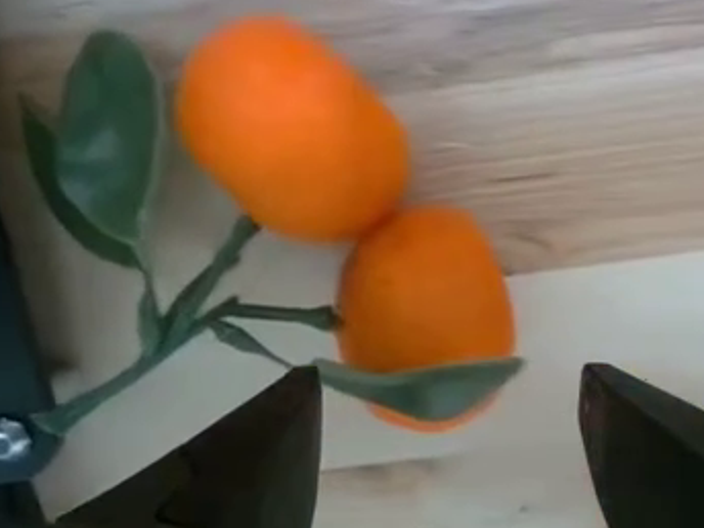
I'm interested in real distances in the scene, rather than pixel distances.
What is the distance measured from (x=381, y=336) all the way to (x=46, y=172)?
84 mm

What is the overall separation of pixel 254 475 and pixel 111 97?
84mm

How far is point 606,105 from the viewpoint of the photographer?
143mm

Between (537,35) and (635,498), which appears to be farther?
(537,35)

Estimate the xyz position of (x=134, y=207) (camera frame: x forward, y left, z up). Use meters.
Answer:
(0.124, 0.040, 0.010)

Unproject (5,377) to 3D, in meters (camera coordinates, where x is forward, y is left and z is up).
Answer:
(0.140, 0.072, -0.024)

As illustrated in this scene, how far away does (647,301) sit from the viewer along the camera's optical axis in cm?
15.2

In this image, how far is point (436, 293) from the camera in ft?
0.390

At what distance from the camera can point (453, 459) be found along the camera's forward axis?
0.164m

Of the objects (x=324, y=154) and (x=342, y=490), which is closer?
(x=324, y=154)

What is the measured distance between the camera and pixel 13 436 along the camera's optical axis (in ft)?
0.465

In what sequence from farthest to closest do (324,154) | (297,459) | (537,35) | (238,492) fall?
(537,35) > (324,154) > (297,459) > (238,492)

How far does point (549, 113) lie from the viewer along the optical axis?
14.4 centimetres

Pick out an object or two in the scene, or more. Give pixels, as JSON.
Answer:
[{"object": "leafy stem", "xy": [179, 320]}]

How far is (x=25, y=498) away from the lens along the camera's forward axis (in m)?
0.168

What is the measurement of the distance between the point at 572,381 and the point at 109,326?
11.3 centimetres

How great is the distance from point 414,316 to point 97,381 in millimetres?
90

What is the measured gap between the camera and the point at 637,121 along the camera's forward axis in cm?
14.3
